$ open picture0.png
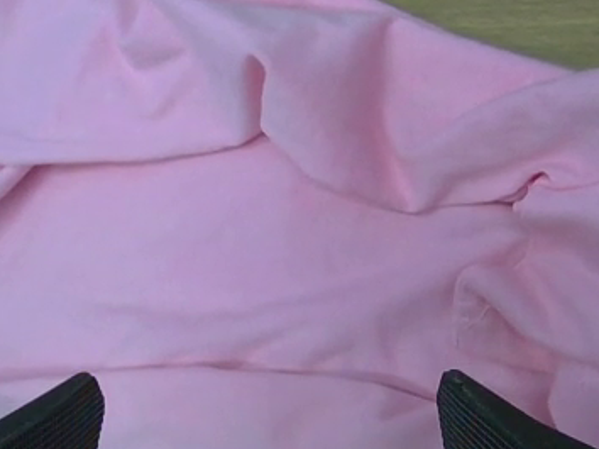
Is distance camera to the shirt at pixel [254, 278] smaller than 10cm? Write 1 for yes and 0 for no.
0
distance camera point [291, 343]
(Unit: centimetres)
27.1cm
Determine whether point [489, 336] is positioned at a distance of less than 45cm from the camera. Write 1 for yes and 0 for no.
1
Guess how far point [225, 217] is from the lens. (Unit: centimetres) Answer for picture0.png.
29.3cm
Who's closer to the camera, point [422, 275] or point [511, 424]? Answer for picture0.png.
point [511, 424]
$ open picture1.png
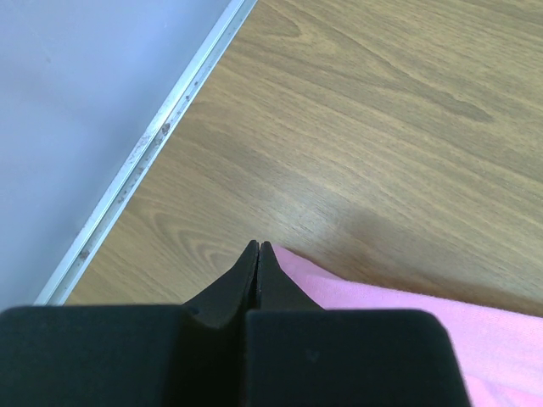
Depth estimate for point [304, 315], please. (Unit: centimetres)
3.3cm
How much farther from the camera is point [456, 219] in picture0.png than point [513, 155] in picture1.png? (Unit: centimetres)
5.3cm
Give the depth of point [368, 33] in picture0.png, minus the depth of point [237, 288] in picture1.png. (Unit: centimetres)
16.4cm
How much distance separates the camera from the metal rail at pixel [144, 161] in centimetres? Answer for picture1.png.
25.9cm
